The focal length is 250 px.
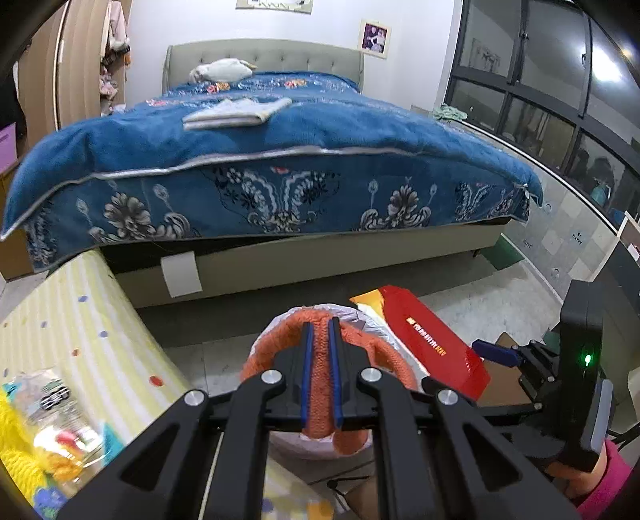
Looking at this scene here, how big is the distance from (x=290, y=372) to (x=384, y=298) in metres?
0.177

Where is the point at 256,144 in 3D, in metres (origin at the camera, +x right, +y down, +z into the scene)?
(-0.102, -0.204, 0.355)

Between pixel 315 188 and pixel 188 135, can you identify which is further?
pixel 315 188

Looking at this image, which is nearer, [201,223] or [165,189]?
[165,189]

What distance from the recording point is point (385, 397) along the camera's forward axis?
65 millimetres

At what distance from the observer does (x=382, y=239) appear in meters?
0.669

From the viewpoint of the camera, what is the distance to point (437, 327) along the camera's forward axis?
0.732 feet

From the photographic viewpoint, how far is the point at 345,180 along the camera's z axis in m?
0.459

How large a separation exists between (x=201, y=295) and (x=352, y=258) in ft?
1.382

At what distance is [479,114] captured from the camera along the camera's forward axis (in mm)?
1418

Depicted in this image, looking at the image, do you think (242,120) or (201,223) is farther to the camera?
(201,223)

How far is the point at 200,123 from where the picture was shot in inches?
12.61

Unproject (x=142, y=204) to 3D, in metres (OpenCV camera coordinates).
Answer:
(-0.311, -0.116, 0.340)

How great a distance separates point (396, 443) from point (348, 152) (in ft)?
1.472

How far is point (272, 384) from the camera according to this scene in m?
0.072

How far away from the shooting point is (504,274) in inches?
42.66

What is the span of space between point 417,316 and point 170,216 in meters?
0.421

